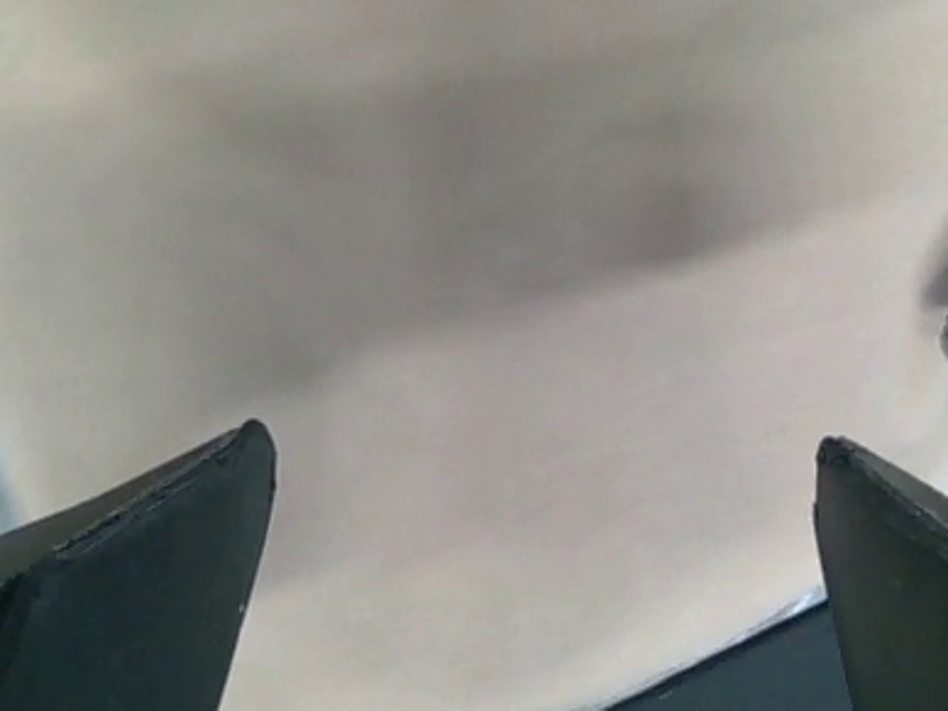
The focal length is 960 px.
1. How deep is the tan cloth located at column 550, row 150 relative to the fingertips, in the gripper's pointing direction?
8 centimetres
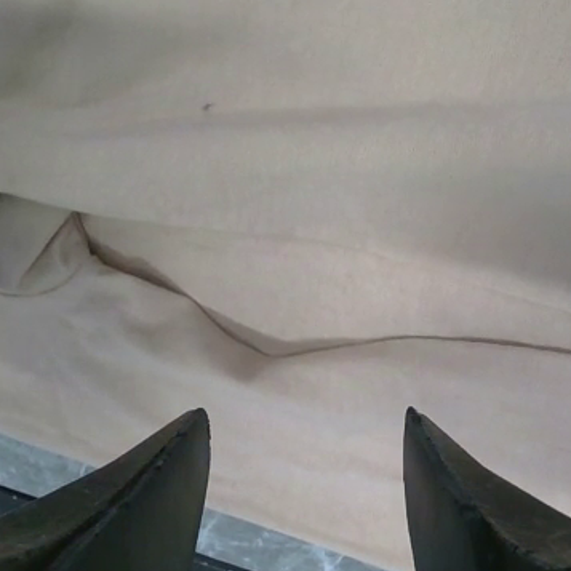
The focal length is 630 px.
2. How deep is the tan cloth located at column 511, row 203 relative to the fingertips, in the gripper's pointing direction?
7 centimetres
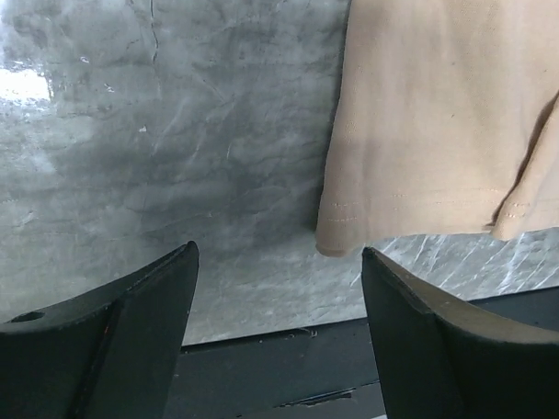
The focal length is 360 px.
3. How deep is the cloth located at column 461, row 137 relative to the fingertips, in the gripper's pointing direction?
6 centimetres
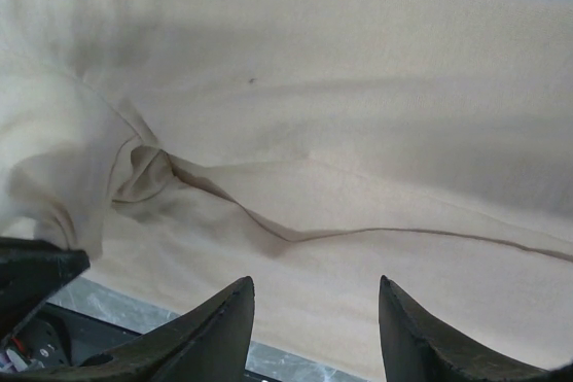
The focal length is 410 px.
4. How deep is the cloth located at column 315, row 144 relative to the fingertips, in the gripper's pointing direction?
8 centimetres
